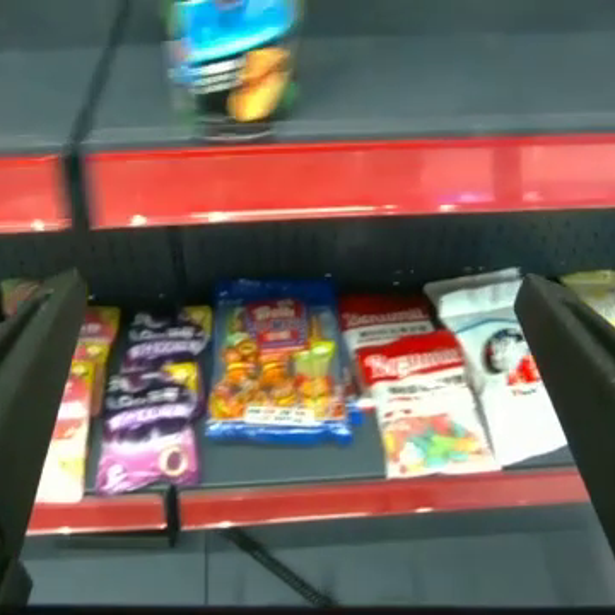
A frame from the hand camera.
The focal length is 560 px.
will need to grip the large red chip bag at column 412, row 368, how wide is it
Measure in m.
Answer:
Maybe 0.113 m.
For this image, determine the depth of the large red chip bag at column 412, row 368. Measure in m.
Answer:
0.657 m.
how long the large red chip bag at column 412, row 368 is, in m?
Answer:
Around 0.162 m long.
